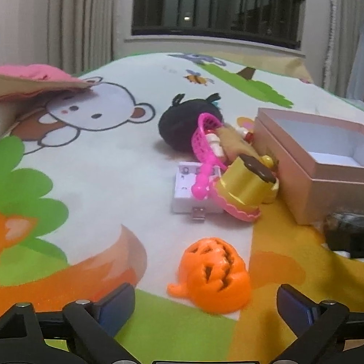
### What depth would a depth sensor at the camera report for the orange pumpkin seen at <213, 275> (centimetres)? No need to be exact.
16 centimetres

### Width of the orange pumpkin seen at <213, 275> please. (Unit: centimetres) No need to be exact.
5 centimetres

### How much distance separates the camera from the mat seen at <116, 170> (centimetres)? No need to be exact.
31 centimetres

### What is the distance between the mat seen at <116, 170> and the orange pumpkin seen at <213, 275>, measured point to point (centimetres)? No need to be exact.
21 centimetres

